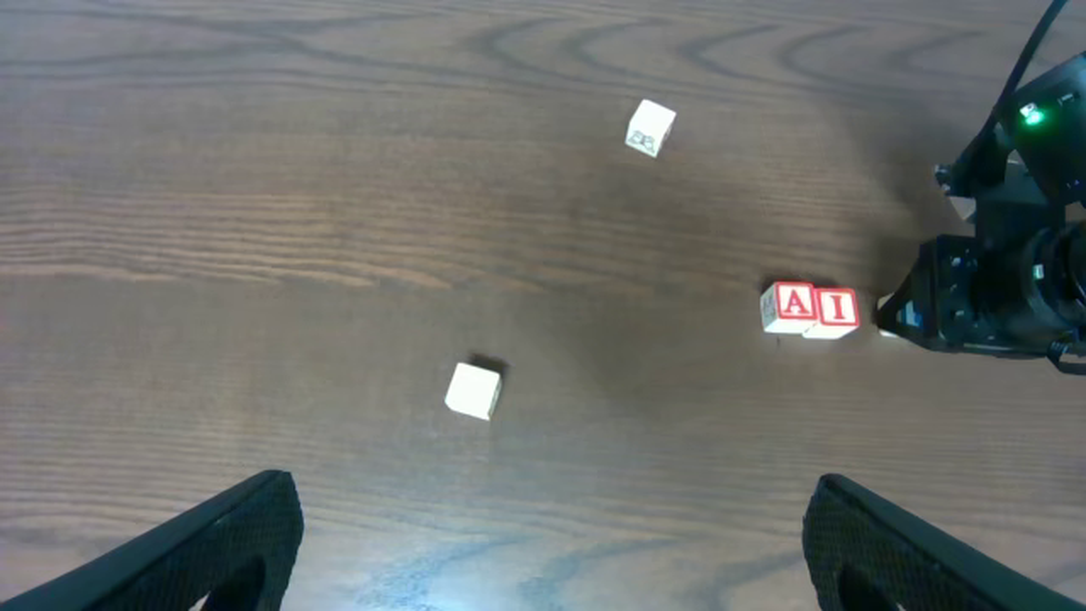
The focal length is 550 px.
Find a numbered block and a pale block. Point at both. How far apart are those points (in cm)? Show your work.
Numbered block: at (835, 299), depth ≈ 40.6 cm
Pale block: at (477, 382), depth ≈ 38.4 cm
Gap across the image ≈ 26.8 cm
Depth gap = 40.6 - 38.4 = 2.2 cm
Total distance = sqrt(gap across the image^2 + depth gap^2) = sqrt(26.8^2 + 2.2^2) = 26.9 cm
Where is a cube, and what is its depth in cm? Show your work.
Pixel: (789, 308)
Edges: (789, 282), (789, 333)
Apparent size = 333 - 282 = 51 px
Physical size ≈ 3.9 cm
Depth = focal length * physical size / apparent size = 550 * 3.9 / 51 = 42.1 cm
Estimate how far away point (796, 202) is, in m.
0.468
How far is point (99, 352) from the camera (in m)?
0.420
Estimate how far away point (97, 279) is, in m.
0.440
